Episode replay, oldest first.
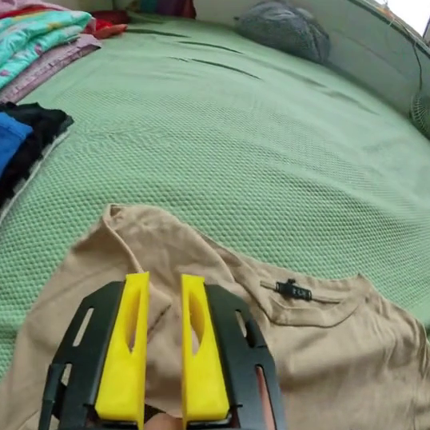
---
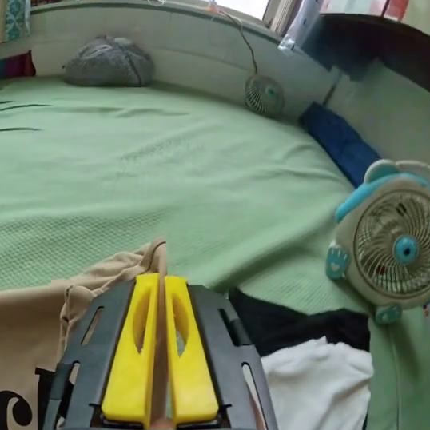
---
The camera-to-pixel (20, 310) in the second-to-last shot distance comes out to 15.7 cm.
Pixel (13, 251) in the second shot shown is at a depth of 24.3 cm.
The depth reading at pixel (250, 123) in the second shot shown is 99.1 cm.
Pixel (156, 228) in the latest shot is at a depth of 36.5 cm.
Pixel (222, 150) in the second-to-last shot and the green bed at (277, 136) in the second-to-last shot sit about 12.4 cm from each other.
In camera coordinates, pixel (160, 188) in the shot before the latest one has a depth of 26.8 cm.
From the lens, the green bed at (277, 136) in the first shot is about 39.3 cm away.
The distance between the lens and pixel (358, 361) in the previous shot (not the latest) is 18.8 cm.
